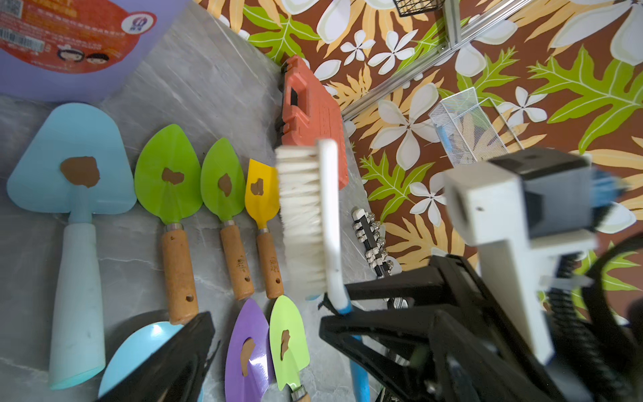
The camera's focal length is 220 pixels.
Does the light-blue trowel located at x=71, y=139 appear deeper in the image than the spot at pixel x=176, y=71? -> no
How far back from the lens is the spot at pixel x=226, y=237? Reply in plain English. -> The spot at pixel x=226, y=237 appears at a camera distance of 268 mm.
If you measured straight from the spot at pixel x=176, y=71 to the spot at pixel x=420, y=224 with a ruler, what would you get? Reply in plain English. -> The estimated distance from the spot at pixel x=420, y=224 to the spot at pixel x=176, y=71 is 691 mm.
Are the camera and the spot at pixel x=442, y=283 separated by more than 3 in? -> yes
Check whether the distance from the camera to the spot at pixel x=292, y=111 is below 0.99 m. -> yes
